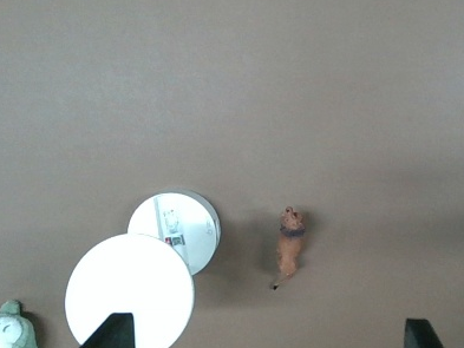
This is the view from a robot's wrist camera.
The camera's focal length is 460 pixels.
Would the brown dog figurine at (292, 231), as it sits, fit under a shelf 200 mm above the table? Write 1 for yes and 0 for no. 1
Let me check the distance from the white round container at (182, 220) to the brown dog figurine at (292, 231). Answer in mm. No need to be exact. 151
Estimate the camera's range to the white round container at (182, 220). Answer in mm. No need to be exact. 607
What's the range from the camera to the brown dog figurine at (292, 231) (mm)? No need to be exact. 569
